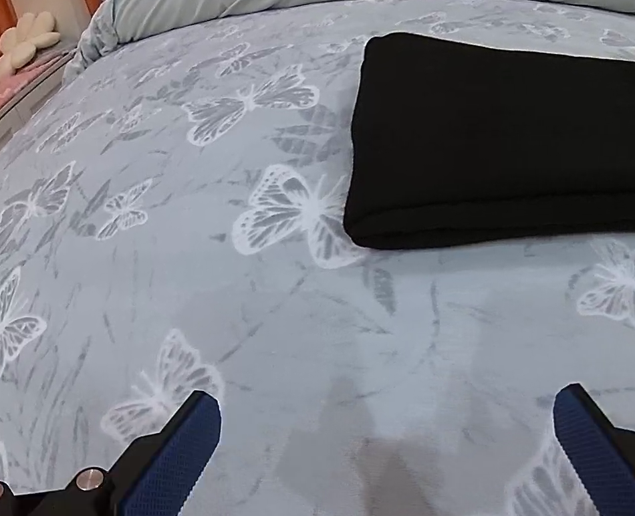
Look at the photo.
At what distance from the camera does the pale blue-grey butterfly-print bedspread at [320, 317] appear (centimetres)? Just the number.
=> 21.0
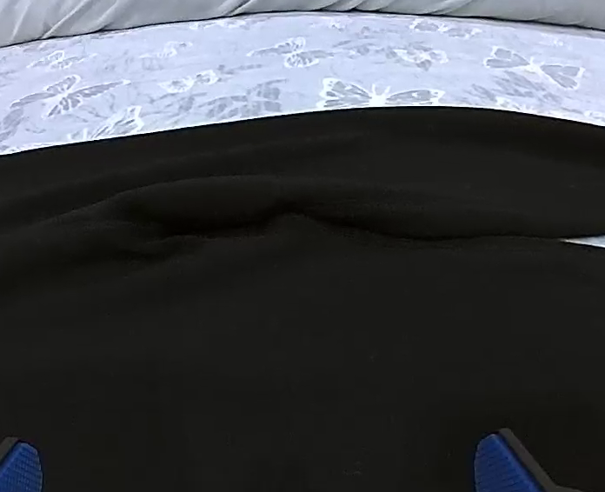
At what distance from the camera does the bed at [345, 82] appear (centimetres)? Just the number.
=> 57.3
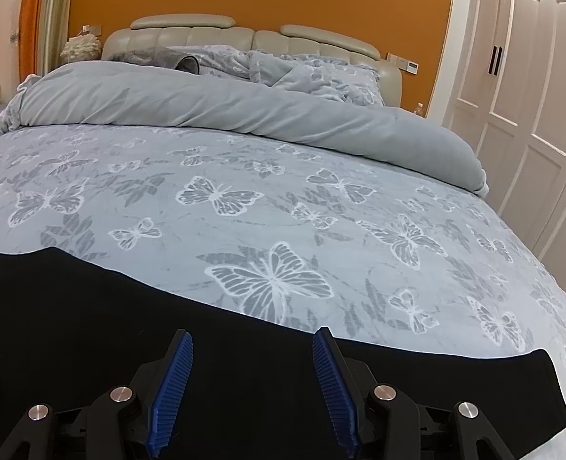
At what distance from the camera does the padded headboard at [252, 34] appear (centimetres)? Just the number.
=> 149.2
